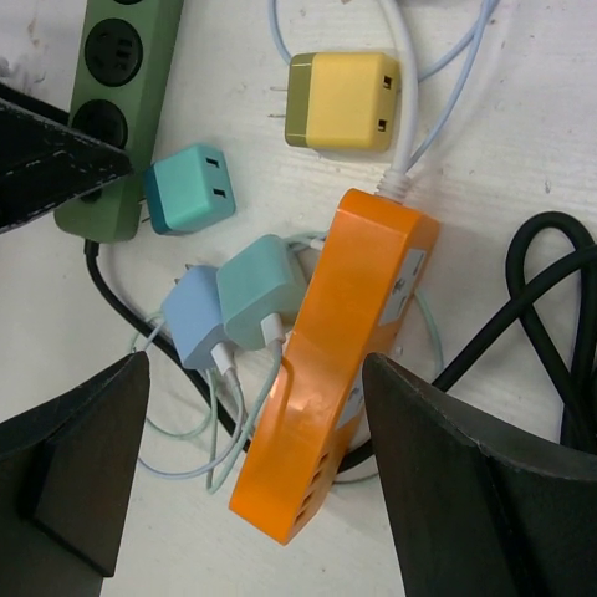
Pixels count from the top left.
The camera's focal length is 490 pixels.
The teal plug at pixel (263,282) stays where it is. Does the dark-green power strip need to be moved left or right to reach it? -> right
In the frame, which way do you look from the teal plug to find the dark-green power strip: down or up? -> up
